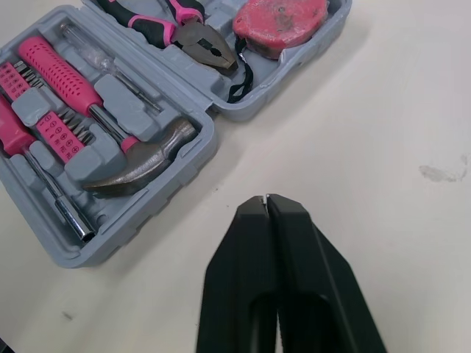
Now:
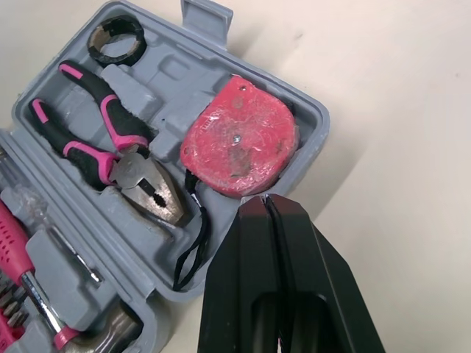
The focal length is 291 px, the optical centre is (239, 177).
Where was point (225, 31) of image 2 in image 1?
out of view
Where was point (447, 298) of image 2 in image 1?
[402, 163]
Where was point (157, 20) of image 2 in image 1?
out of view
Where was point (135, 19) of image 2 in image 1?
out of view
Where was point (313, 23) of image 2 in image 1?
out of view
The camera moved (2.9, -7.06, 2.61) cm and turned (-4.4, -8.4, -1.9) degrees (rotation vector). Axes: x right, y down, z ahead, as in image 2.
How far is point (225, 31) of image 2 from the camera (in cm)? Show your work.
In image 1: out of view, so can't triangulate
Estimated depth ≈ 18.5 cm
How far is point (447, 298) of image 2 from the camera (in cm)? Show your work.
In image 1: (402, 163)
Lens distortion: small
Without the rotation = (402, 163) rotated by (4.4, 8.4, 1.9) degrees = (466, 145)
Shift in y = 145 - 298 = -153 px
Pixels from centre = 145 - 177 = -32 px
Depth = (focal length · move down - pixels from centre · move ahead) / shift = (291 · (-7.06) - (-32) · 2.61) / (-153) = (-2054.46 - (-83.52)) / (-153) = -1970.94 / (-153) = 12.9 cm
